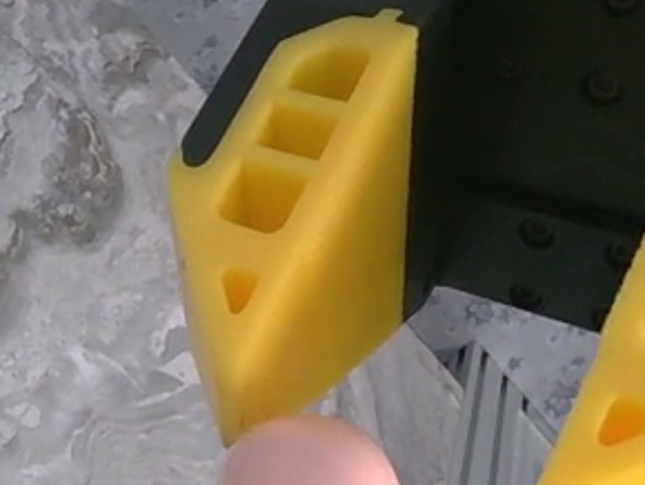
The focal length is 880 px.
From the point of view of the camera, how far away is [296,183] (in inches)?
4.73

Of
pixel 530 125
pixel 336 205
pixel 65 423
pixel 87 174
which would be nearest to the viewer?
pixel 336 205

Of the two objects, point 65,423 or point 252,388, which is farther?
point 65,423

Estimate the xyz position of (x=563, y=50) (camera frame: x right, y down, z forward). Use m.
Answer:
(0.039, -0.031, 0.145)

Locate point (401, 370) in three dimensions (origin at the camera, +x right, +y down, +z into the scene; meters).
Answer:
(0.058, 0.095, 0.641)

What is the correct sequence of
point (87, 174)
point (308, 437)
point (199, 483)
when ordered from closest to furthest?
point (308, 437) < point (199, 483) < point (87, 174)

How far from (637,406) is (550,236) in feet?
0.238

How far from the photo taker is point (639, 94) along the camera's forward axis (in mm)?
143

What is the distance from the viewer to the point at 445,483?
0.600 metres

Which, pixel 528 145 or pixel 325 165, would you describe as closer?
pixel 325 165

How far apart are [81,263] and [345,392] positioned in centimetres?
20.2

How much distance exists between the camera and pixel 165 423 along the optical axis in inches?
16.82

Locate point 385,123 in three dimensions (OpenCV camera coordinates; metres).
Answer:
(0.009, -0.017, 0.128)

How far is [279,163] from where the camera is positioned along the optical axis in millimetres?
121

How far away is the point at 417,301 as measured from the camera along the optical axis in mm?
170

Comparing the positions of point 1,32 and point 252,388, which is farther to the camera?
point 1,32

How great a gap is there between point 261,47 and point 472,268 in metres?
0.066

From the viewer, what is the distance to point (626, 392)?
0.305 ft

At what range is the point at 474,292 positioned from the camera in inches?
6.97

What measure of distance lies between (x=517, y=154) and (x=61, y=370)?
29.3cm

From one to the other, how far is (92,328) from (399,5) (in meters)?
0.324

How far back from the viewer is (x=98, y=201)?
485 millimetres
